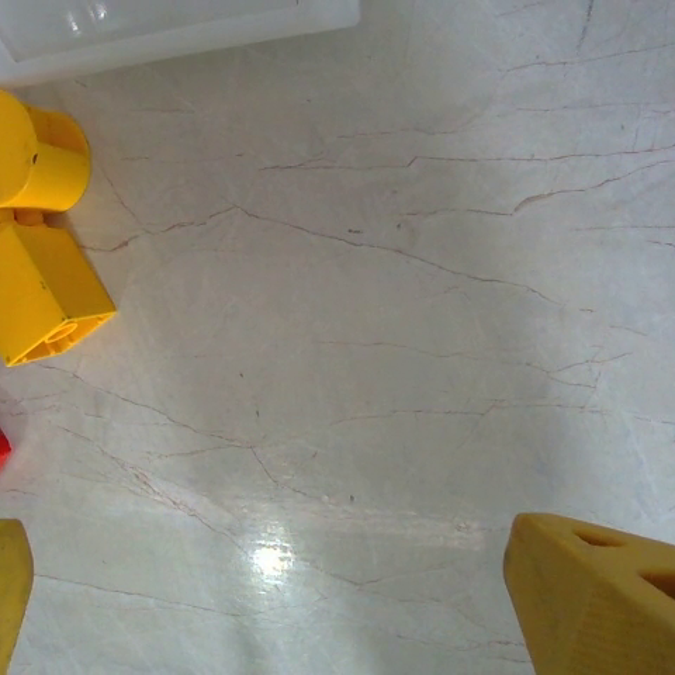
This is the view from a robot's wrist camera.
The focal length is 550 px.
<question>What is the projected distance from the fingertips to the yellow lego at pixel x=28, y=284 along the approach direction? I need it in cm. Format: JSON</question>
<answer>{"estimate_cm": 10.6}</answer>
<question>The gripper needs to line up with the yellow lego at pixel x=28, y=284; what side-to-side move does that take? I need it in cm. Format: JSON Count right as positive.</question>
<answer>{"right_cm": -7.9}</answer>
